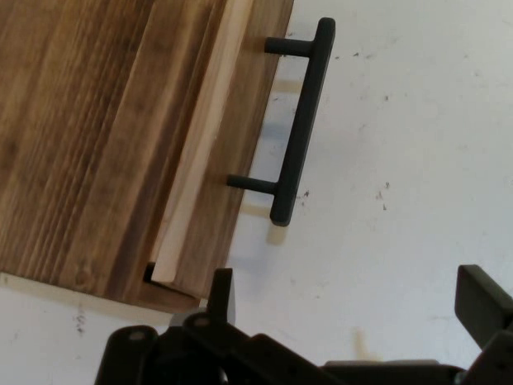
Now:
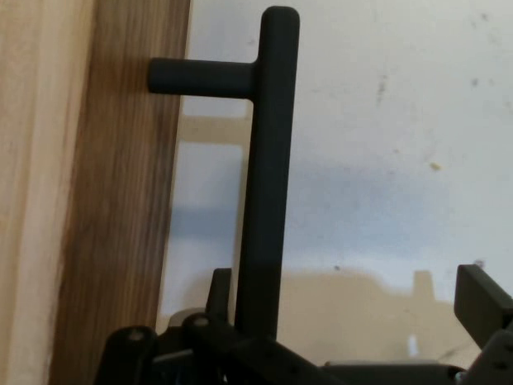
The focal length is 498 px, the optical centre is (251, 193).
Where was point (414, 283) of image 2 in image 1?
out of view
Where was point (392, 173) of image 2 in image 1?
out of view
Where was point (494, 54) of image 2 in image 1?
out of view
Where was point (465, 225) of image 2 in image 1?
out of view
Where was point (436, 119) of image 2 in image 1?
out of view
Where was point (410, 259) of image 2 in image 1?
out of view
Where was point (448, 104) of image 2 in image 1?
out of view
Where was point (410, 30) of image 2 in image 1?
out of view
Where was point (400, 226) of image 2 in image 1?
out of view
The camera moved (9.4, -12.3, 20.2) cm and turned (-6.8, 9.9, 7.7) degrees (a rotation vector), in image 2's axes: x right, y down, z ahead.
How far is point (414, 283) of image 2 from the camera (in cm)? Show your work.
In image 1: out of view, so can't triangulate
Estimated depth ≈ 23.5 cm
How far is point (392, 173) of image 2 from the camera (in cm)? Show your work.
In image 1: out of view, so can't triangulate
Estimated depth ≈ 24.5 cm
